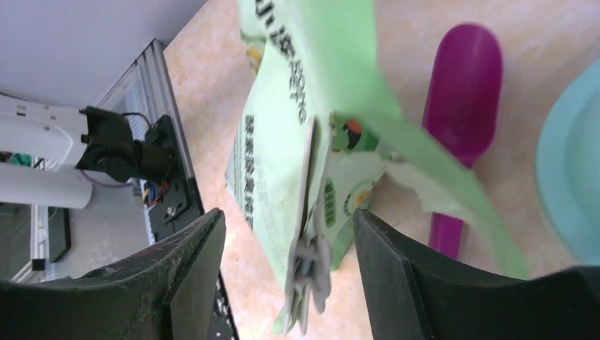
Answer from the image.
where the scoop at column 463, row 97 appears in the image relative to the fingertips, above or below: above
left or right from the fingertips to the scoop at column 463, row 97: right
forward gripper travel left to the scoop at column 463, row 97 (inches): 6.0
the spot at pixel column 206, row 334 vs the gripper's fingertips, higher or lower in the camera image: lower
